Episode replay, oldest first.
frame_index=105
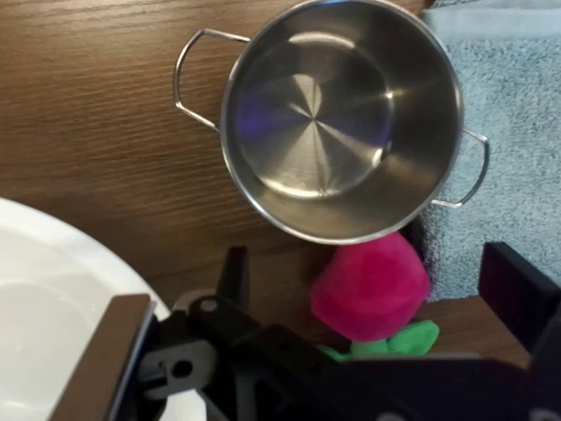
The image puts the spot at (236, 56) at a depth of 224mm.
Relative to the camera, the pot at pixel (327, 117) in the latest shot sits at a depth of 227mm.
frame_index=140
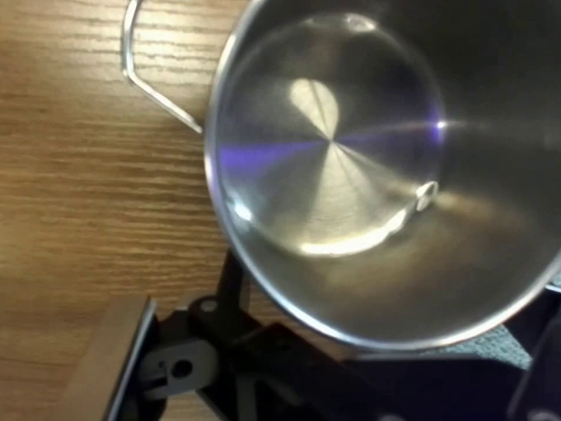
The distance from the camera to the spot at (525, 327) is 131mm.
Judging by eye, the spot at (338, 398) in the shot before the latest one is 75mm from the camera.
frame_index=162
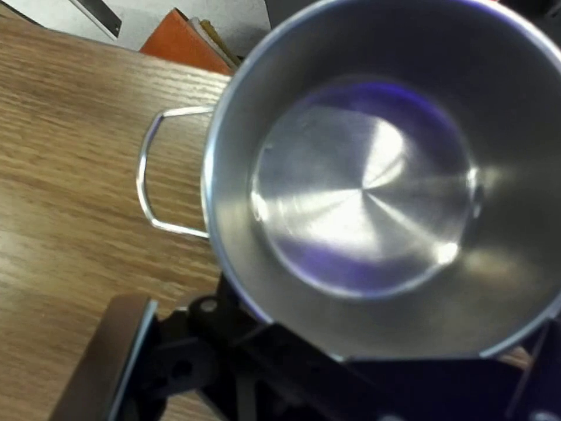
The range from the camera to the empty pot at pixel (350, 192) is 161mm.
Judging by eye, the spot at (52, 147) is 193mm from the camera.
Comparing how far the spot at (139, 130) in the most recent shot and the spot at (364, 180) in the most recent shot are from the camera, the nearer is the spot at (364, 180) in the most recent shot.
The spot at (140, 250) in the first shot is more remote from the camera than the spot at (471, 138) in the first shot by 36mm.
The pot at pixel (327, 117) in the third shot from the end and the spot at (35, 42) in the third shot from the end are 150mm apart.
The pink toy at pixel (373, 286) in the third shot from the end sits 213mm from the camera.
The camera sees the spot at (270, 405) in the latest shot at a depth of 100mm.
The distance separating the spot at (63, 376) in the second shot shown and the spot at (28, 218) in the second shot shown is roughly 67mm.
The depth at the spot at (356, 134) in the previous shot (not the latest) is 164mm.
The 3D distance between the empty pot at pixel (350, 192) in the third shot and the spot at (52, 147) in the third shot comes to 133mm.
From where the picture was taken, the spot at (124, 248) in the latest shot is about 189mm away.
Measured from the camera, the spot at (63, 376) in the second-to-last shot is 181mm away.
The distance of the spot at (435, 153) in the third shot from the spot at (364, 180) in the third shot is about 27mm.
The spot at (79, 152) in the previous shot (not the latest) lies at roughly 172mm from the camera.
